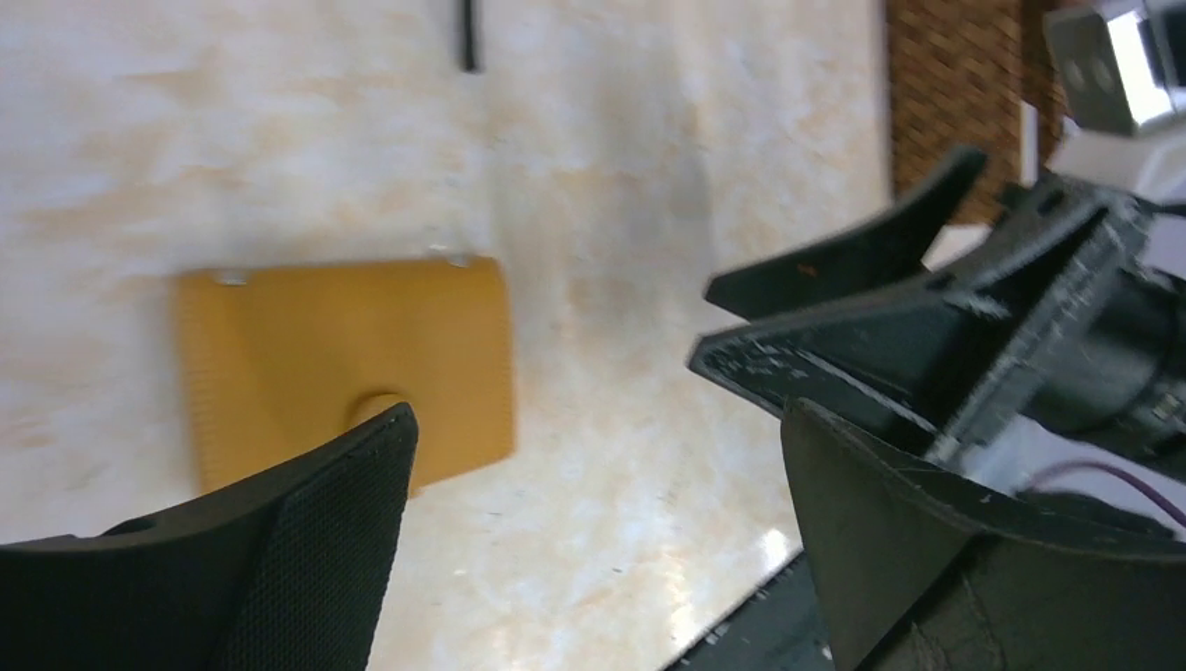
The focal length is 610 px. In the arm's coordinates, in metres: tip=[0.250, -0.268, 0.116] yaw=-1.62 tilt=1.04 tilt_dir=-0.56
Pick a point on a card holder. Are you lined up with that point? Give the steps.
Card holder: at (337, 357)
Where the gripper would land, going straight down: (438, 382)
Offset right in the image ≈ -0.035 m
Offset up in the image ≈ 0.010 m
Image right, in the arm's axes = (cos(yaw), sin(yaw)) = (cos(-1.62), sin(-1.62)) = (-0.049, -0.999)
Image up, in the arm's axes = (-sin(yaw), cos(yaw)) = (0.999, -0.049)
Move = offset right × image right + offset up × image up = -0.035 × (-0.049, -0.999) + 0.010 × (0.999, -0.049) = (0.012, 0.034) m
Target = tip + move = (0.250, -0.268) + (0.012, 0.034) = (0.262, -0.234) m
Length of the move = √(0.012² + 0.034²) = 0.036 m
Lined up (within 0.02 m)? 0.036 ≥ 0.02, so no
